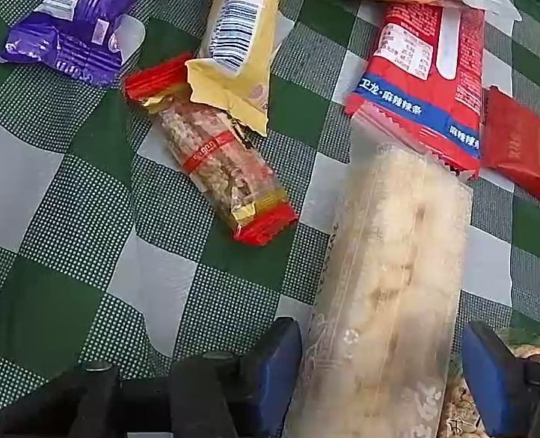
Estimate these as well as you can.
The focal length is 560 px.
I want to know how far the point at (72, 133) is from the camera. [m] 0.159 m
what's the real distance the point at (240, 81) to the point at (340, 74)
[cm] 6.1 cm
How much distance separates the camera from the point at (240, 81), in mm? 185 mm
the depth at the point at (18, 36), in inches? 6.1 in
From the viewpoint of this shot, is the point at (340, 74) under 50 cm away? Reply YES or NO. YES
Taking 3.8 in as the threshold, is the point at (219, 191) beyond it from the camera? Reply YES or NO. YES
